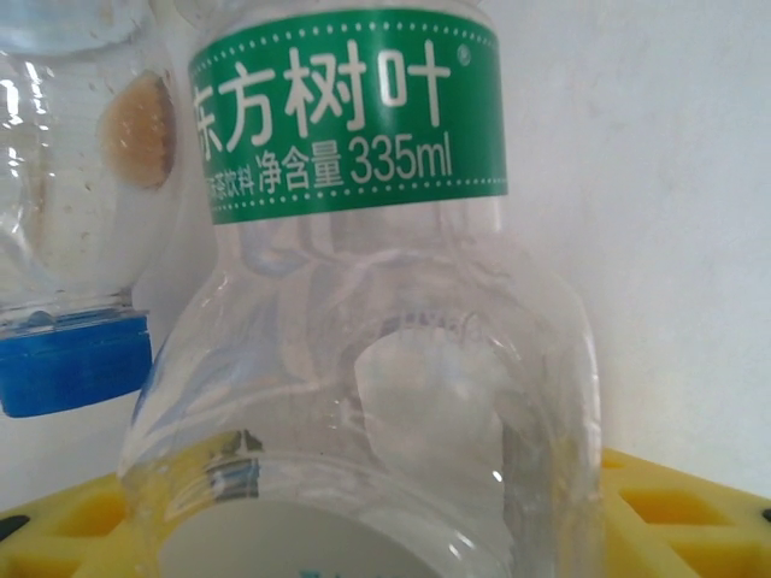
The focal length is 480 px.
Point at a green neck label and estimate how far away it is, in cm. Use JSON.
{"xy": [349, 108], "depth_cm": 7.2}
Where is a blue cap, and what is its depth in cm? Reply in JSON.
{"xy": [87, 360], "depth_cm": 9.7}
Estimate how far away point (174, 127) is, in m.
0.13
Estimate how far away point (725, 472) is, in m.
0.09
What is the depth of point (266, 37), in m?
0.07
